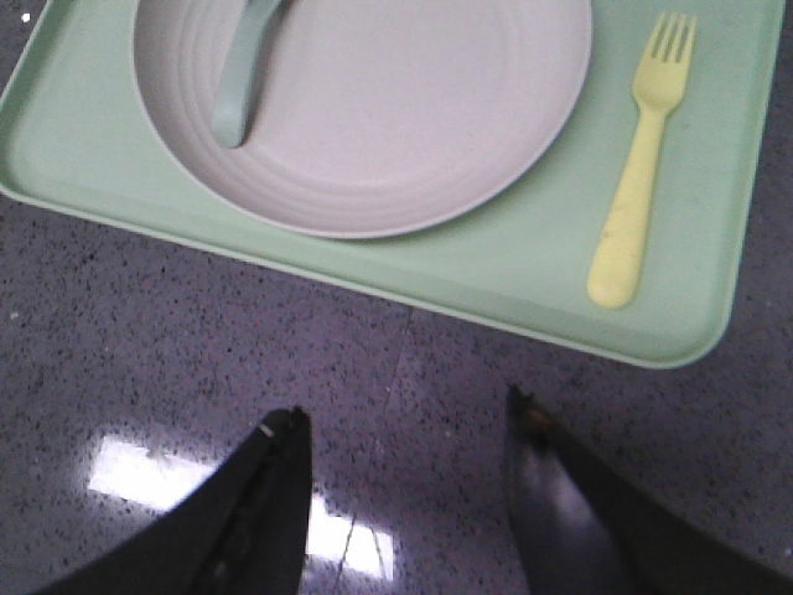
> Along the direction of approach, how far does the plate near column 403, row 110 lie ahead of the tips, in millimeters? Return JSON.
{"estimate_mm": 234}
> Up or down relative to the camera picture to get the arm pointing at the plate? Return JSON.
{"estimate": "up"}
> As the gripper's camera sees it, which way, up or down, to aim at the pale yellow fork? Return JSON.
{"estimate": "up"}
